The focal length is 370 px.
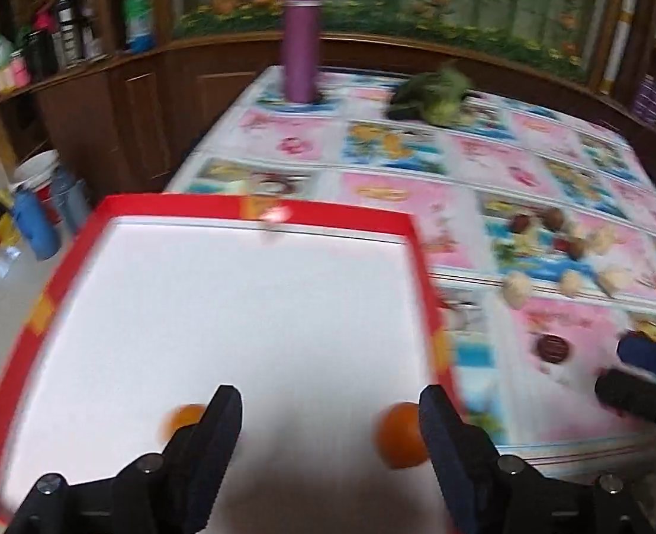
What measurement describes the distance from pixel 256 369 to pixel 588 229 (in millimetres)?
391

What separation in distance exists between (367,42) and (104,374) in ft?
4.307

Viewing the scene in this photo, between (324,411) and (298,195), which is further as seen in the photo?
(298,195)

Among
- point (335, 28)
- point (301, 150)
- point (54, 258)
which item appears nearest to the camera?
point (301, 150)

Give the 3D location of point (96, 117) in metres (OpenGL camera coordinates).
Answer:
(-0.926, 0.629, -1.166)

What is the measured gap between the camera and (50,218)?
51.91 inches

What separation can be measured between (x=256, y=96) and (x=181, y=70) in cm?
96.6

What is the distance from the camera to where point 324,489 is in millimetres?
157

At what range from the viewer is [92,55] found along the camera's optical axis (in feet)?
3.714

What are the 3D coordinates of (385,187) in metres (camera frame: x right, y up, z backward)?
(0.058, 0.082, -0.364)

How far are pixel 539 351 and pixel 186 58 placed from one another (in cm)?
145.8

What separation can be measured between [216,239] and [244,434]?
0.160 meters

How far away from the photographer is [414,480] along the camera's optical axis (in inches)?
6.39

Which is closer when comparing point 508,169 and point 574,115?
point 508,169

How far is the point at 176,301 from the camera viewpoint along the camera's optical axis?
0.234m

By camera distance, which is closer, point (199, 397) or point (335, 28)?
point (199, 397)

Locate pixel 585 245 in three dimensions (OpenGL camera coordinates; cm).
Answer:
(25.6, 2.8, -29.8)

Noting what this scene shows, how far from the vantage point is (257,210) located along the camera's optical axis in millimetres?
281

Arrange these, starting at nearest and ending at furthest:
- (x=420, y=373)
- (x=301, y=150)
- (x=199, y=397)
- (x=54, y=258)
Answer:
(x=199, y=397) → (x=420, y=373) → (x=301, y=150) → (x=54, y=258)

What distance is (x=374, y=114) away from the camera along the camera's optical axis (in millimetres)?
507

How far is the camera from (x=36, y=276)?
4.052ft

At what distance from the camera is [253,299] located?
9.53 inches

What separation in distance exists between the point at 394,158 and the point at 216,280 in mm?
262
